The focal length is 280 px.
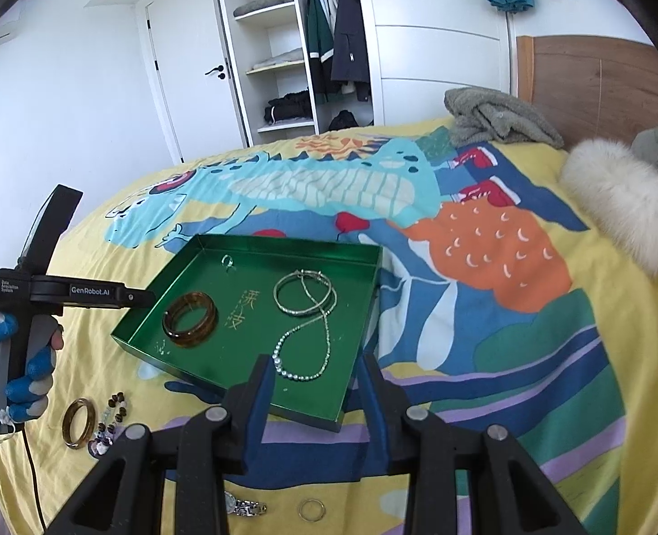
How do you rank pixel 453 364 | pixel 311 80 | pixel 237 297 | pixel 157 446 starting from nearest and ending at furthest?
pixel 157 446 < pixel 453 364 < pixel 237 297 < pixel 311 80

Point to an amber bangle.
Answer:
(194, 338)

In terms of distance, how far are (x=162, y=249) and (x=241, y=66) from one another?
1343 mm

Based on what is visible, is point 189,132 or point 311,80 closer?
point 311,80

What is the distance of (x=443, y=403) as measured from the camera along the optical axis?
0.651ft

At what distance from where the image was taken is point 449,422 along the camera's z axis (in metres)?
0.184

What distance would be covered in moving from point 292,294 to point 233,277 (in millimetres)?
98

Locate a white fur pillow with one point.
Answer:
(623,209)

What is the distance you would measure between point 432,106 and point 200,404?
4.894 ft

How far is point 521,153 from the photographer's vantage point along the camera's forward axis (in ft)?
1.511

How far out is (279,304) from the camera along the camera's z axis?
0.318m

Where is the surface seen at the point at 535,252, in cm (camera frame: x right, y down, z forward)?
(25.0, -2.3, 26.8)

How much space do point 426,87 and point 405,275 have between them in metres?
1.280

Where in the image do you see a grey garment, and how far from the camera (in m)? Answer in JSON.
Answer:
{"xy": [497, 112], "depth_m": 0.490}

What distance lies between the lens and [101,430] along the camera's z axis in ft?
0.641

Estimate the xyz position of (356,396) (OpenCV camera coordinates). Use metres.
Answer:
(0.025, 0.114, 0.229)

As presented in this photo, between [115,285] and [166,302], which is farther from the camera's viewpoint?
[166,302]

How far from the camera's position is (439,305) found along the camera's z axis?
27.4 cm

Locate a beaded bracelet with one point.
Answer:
(113, 413)

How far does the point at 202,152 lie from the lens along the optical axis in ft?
6.772

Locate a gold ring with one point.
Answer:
[302, 510]

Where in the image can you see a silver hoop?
(277, 295)

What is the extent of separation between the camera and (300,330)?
293 mm
